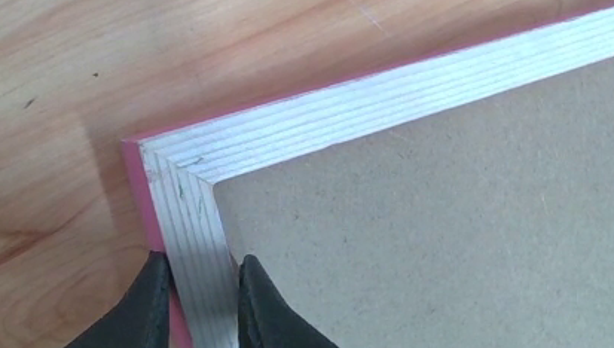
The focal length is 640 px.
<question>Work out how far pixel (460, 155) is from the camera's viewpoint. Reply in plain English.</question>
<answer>Relative to the camera, pixel (460, 155) sits at a depth of 18.8 centimetres.</answer>
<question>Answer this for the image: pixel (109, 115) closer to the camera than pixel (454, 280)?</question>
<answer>Yes</answer>
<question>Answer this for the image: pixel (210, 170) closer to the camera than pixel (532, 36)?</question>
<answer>Yes</answer>
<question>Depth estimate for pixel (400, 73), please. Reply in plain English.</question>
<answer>Pixel (400, 73) sits 17.1 centimetres from the camera.</answer>
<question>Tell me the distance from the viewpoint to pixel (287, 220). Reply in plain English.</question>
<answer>In this image, the depth of pixel (287, 220) is roughly 16.6 centimetres.</answer>
